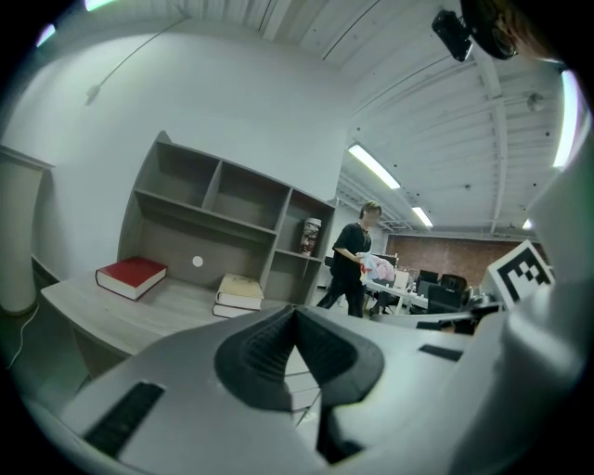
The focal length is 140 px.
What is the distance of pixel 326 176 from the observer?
841 millimetres

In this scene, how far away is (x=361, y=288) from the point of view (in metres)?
1.379

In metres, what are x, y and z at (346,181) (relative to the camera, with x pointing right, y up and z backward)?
(1.179, 1.325, -3.047)

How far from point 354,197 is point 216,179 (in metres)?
3.880

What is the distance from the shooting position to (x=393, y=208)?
3644mm

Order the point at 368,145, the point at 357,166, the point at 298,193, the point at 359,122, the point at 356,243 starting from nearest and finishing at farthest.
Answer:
the point at 298,193
the point at 356,243
the point at 359,122
the point at 368,145
the point at 357,166

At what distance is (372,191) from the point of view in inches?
125.17

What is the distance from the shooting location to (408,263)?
4.124 metres

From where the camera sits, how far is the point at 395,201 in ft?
10.651

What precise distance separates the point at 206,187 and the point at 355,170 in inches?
112.82

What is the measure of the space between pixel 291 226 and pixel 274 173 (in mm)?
304

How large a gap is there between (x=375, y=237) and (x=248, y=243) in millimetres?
4947

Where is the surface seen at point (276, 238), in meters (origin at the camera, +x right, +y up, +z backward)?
(-0.082, -0.004, -0.568)

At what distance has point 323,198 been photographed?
0.837 meters

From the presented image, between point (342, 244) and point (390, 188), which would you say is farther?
point (390, 188)

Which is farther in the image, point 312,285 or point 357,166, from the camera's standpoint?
point 357,166

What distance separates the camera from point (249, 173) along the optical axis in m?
0.541

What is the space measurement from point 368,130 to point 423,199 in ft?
8.092

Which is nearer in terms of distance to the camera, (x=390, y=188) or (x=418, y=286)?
(x=418, y=286)

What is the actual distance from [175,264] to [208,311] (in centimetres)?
30.1

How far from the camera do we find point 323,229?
72.8 cm

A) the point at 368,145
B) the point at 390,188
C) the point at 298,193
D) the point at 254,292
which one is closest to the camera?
the point at 254,292

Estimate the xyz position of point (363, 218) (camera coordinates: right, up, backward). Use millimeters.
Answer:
(705, 204, -1383)
